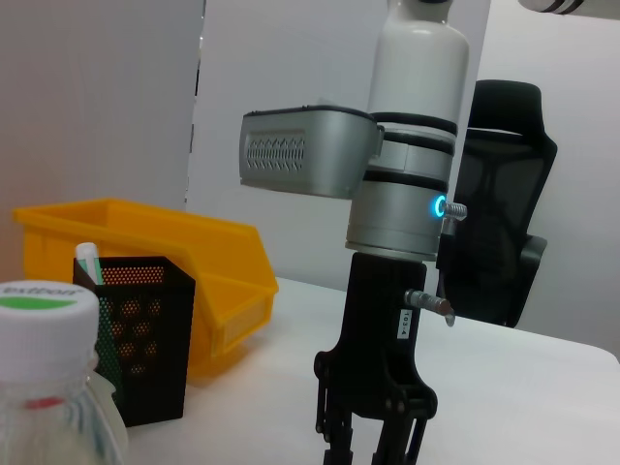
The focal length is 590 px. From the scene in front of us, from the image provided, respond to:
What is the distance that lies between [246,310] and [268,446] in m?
0.146

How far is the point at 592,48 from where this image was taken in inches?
90.98

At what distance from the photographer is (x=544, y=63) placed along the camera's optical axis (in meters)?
2.352

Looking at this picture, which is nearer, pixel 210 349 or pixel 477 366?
pixel 210 349

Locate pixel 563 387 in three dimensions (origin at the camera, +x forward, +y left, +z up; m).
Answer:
(0.610, -0.266, -0.157)

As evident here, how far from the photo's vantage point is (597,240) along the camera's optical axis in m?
2.458

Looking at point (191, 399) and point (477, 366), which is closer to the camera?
point (191, 399)

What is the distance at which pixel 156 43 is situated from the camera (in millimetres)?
766

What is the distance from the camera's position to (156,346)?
42.4 centimetres

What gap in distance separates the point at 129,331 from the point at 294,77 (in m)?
0.542

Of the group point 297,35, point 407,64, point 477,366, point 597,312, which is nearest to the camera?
point 407,64

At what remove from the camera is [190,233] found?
2.059 feet

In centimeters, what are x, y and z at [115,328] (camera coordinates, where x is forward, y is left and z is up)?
(40.4, 12.7, -6.4)

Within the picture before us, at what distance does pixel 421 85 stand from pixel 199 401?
0.310m

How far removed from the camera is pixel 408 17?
1.037 ft

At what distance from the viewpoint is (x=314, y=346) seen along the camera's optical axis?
24.83 inches

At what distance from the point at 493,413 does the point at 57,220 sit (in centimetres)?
42.4

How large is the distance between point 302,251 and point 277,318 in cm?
20.9

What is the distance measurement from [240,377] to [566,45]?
7.432ft

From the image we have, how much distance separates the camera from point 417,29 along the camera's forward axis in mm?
311

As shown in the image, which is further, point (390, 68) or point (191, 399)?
point (191, 399)

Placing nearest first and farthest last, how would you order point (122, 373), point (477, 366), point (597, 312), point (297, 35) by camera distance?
point (122, 373) → point (477, 366) → point (297, 35) → point (597, 312)

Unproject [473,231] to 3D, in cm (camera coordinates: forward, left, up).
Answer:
(222.3, -63.9, 1.4)
